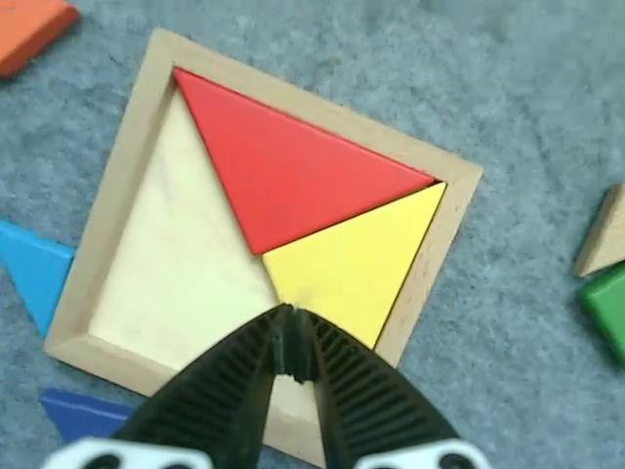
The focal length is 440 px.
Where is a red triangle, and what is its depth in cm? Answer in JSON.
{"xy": [296, 180], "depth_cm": 15.0}
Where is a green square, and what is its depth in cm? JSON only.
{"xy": [604, 293], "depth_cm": 15.2}
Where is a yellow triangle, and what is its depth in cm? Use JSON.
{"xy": [344, 273], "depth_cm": 15.2}
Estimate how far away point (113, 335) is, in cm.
16.3
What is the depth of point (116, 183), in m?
0.15
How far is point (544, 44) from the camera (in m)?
0.15
